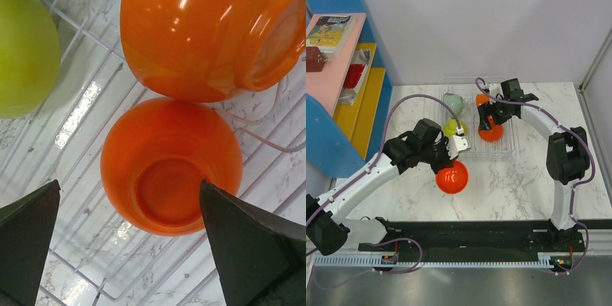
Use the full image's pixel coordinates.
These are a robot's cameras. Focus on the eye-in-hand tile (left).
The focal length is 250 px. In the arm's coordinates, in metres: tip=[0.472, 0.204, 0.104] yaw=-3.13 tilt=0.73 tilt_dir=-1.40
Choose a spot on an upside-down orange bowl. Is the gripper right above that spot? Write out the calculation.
Upside-down orange bowl: at (197, 48)
Spot straight below the gripper: (130, 184)
Error right in the picture ≈ 0.035 m
Error up in the picture ≈ 0.072 m
Picture right, in the arm's axes = (cos(yaw), sin(yaw)) = (cos(-3.13), sin(-3.13)) = (-1.000, -0.012)
Picture up, in the arm's axes = (-sin(yaw), cos(yaw)) = (0.012, -1.000)
Move = error right × picture right + error up × picture up = 0.035 × (-1.000, -0.012) + 0.072 × (0.012, -1.000) = (-0.034, -0.072) m
New position = tip + move = (0.472, 0.204) + (-0.034, -0.072) = (0.438, 0.132) m
Distance to move = √((-0.034)² + (-0.072)²) = 0.080 m
Lined up (within 0.02 m)? 0.080 ≥ 0.02, so no
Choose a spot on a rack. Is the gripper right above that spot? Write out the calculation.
Rack: at (88, 102)
Spot straight below the gripper: (130, 184)
Error right in the picture ≈ -0.050 m
Error up in the picture ≈ 0.057 m
Picture right, in the arm's axes = (cos(yaw), sin(yaw)) = (cos(-3.13), sin(-3.13)) = (-1.000, -0.012)
Picture up, in the arm's axes = (-sin(yaw), cos(yaw)) = (0.012, -1.000)
Move = error right × picture right + error up × picture up = -0.050 × (-1.000, -0.012) + 0.057 × (0.012, -1.000) = (0.051, -0.056) m
New position = tip + move = (0.472, 0.204) + (0.051, -0.056) = (0.523, 0.148) m
Distance to move = √(0.051² + (-0.056)²) = 0.076 m
Lined up (within 0.02 m)? 0.076 ≥ 0.02, so no
